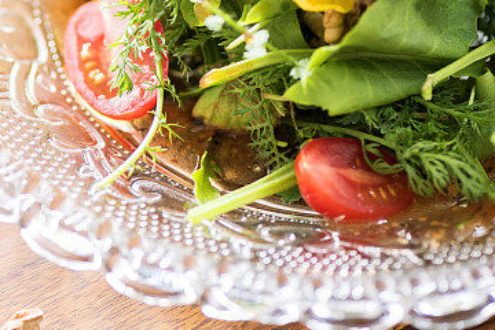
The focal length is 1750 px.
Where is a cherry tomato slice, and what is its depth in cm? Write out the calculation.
Location: (99, 55)
Edge pixels: (85, 3), (131, 118)
Apparent size = √((131 - 85)² + (118 - 3)²) = 124 px
True size ≈ 2.6 cm
Depth = focal length · true size / apparent size = 1750 · 2.6 / 124 = 36.7 cm
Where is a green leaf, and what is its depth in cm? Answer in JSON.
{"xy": [391, 48], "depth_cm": 34.7}
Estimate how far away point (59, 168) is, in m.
0.360
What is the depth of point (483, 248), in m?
0.340
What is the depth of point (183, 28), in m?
0.369
